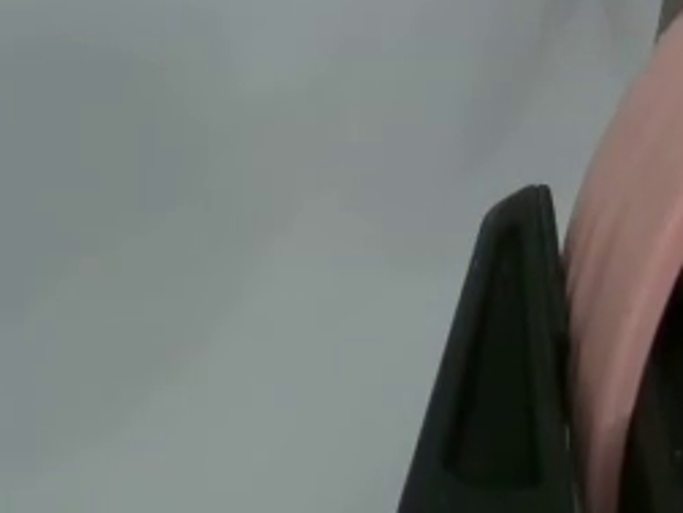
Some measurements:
Query: quick check: pixel (291,457) or pixel (651,327) closer to cam?
Result: Pixel (651,327).
Query: How far does pixel (315,457) sit from pixel (237,394), in centimetres?
Result: 8 cm.
Query: Depth to pixel (315,457), please. Use centimetres.
Result: 48 cm.
Query: Is pixel (426,500) further away from the camera than pixel (237,394)? (yes/no)
Result: No.
Query: Pixel (388,321) — depth, in centimetres?
Result: 43 cm.
Query: Along the viewing direction, how far away is pixel (570,289), in centimetres?
Result: 10 cm.
